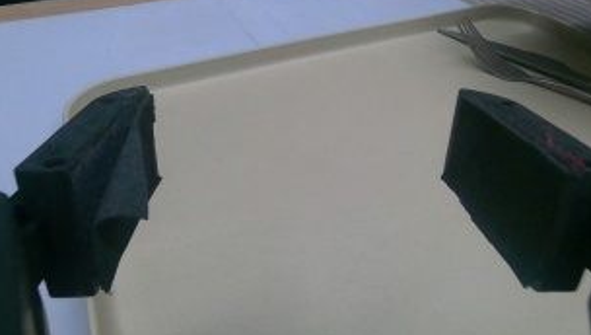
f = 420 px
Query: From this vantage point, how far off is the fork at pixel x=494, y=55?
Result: That's 12.8 inches.
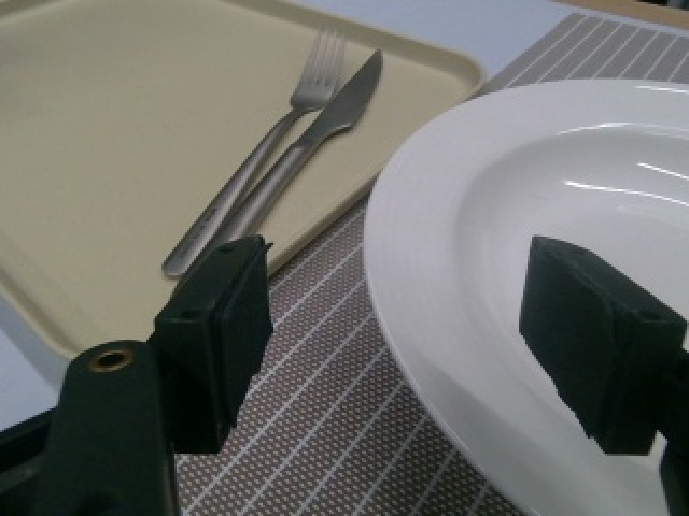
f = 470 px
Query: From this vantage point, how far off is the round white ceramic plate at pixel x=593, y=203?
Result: That's 7.8 inches.
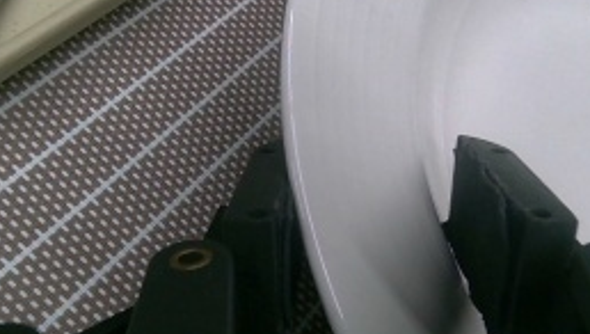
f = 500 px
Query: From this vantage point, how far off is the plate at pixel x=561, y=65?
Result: That's 5.7 inches.
